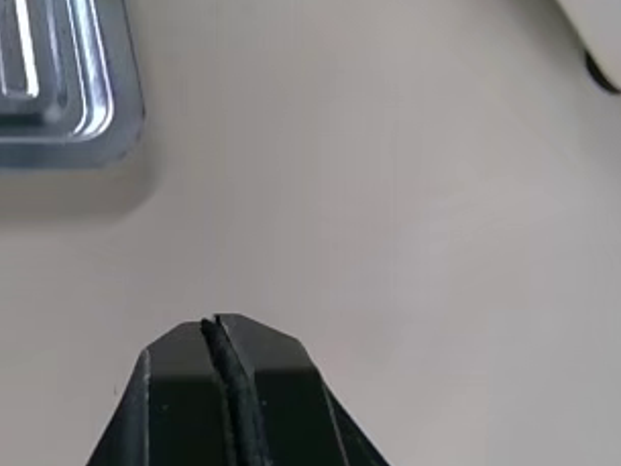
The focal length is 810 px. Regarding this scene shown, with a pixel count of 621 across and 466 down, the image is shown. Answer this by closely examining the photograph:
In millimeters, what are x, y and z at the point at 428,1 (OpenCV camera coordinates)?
(35, -71, 259)

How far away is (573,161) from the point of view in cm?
25.2

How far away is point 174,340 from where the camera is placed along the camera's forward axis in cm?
8.5

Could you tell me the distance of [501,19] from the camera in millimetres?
267

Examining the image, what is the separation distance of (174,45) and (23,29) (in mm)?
41

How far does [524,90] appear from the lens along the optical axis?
25.7 cm

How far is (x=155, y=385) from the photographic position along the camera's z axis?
0.073m

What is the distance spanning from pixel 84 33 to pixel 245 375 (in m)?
0.143

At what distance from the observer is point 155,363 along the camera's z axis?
0.078 m

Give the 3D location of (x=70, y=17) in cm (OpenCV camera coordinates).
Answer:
(-5.9, -5.3, 19.5)

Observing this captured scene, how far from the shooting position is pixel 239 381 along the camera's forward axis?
0.245ft

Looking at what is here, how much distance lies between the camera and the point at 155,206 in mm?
192

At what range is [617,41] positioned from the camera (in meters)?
0.219

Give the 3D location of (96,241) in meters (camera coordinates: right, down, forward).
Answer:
(-0.050, 0.002, 0.182)

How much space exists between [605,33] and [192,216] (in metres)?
0.116
